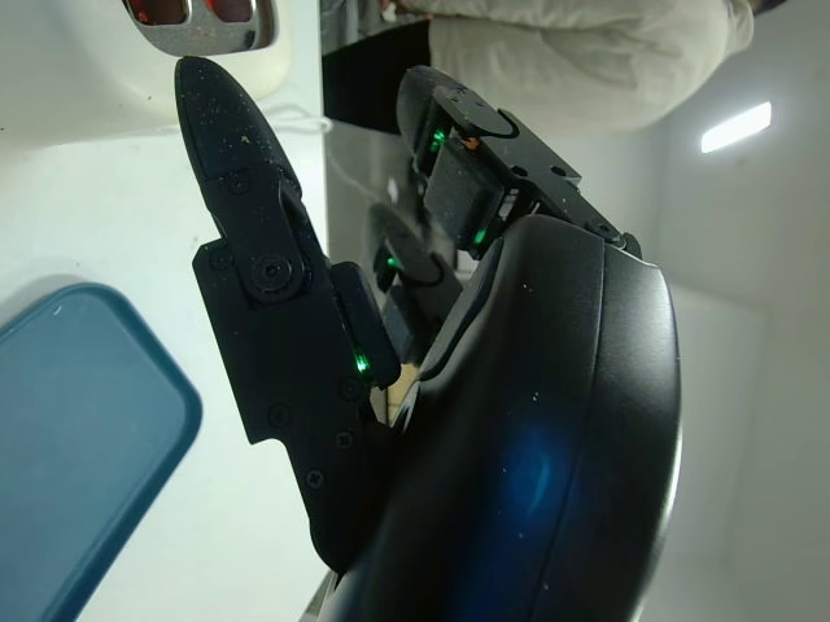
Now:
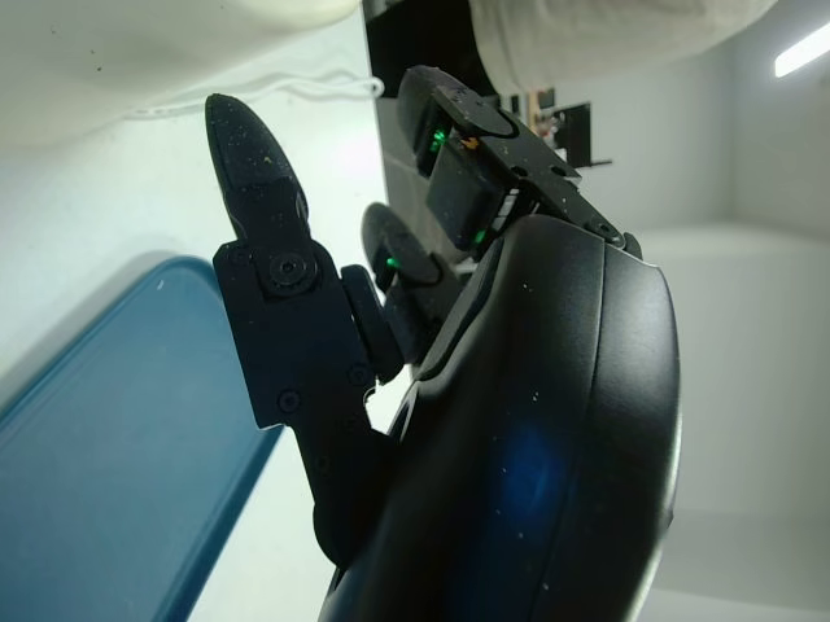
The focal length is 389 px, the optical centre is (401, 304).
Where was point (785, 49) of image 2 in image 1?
[709, 129]
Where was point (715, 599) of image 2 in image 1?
out of view
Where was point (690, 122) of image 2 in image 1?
[624, 183]
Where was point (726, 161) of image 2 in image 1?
[652, 222]
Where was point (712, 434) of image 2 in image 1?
hidden
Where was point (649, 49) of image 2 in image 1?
[585, 121]
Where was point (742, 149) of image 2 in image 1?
[666, 213]
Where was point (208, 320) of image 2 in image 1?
[108, 348]
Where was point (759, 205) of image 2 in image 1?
[676, 264]
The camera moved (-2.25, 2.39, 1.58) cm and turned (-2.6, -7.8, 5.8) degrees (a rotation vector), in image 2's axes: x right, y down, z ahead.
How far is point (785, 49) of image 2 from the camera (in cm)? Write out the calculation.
In image 1: (709, 129)
Lens distortion: too large to triangulate
Depth ≈ 287.7 cm
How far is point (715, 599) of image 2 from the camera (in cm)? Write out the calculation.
In image 1: out of view, so can't triangulate
Depth ≈ 298.9 cm
